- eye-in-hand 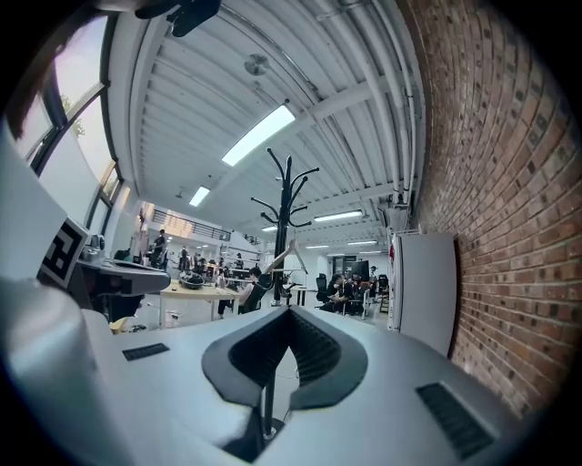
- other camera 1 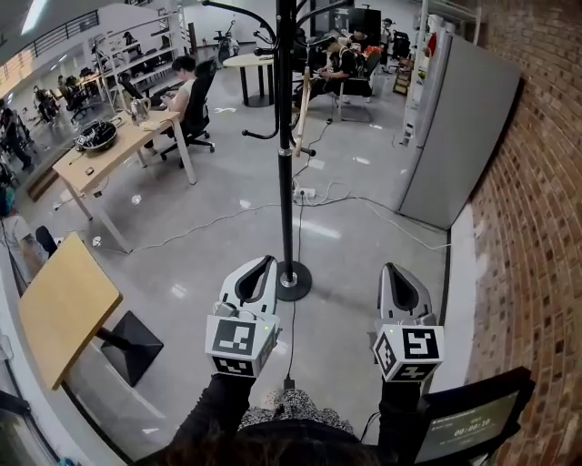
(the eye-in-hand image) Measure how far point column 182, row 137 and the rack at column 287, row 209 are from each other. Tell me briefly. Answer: Around 236 centimetres.
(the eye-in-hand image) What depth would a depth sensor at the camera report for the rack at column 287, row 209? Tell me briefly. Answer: Its depth is about 66 centimetres.
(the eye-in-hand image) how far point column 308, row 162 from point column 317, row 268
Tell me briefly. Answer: About 333 centimetres apart.
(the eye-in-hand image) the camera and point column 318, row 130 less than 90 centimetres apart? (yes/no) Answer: no
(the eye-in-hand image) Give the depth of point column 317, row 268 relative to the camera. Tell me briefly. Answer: Estimated at 444 centimetres.
